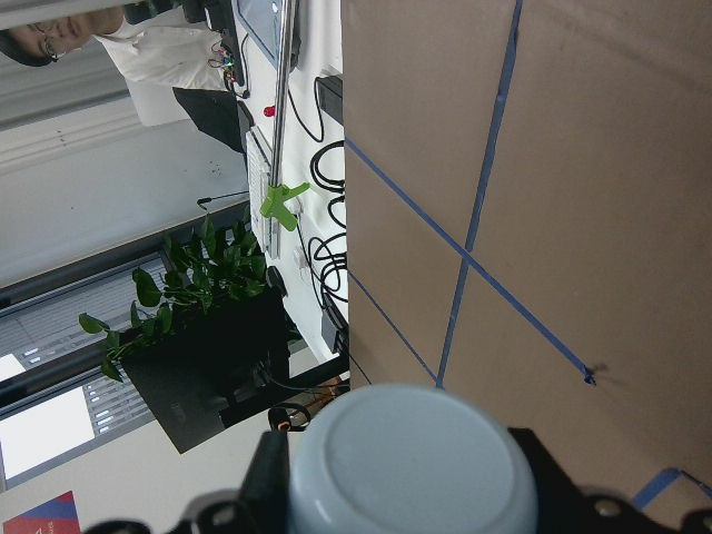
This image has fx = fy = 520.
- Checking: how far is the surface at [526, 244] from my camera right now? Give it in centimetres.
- 42.2 cm
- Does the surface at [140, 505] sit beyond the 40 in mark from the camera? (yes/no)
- yes
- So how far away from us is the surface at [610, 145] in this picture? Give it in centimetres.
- 31.8 cm
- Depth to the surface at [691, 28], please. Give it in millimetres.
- 252 mm
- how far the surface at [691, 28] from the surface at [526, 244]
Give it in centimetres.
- 19.8 cm
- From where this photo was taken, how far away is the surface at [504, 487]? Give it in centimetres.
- 11.0 cm
